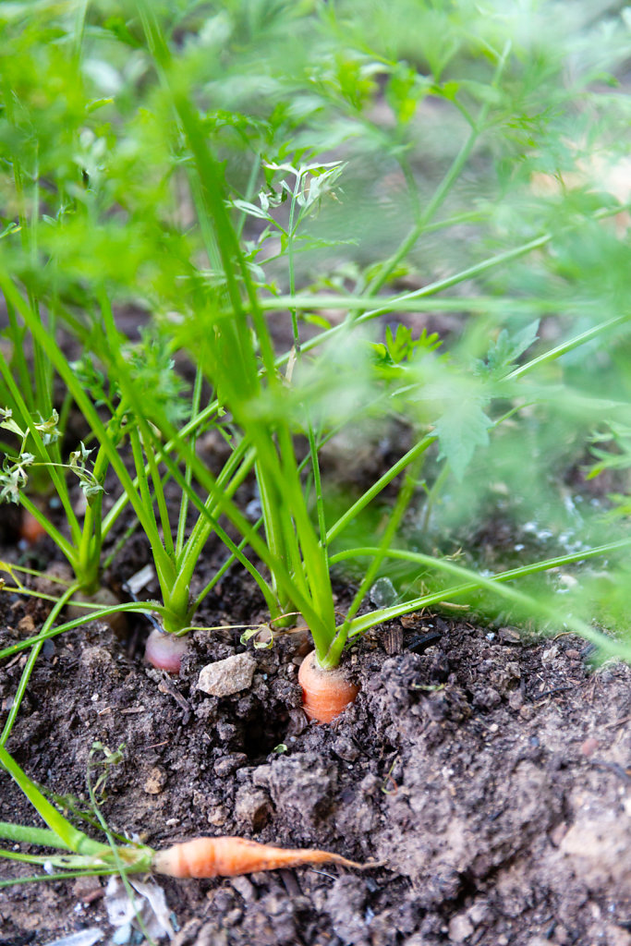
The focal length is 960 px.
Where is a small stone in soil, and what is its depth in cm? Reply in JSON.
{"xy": [227, 675], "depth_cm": 44.1}
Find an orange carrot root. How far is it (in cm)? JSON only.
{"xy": [236, 858], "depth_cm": 38.8}
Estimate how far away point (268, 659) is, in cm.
45.7
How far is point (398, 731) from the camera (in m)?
0.41
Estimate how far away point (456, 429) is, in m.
0.36
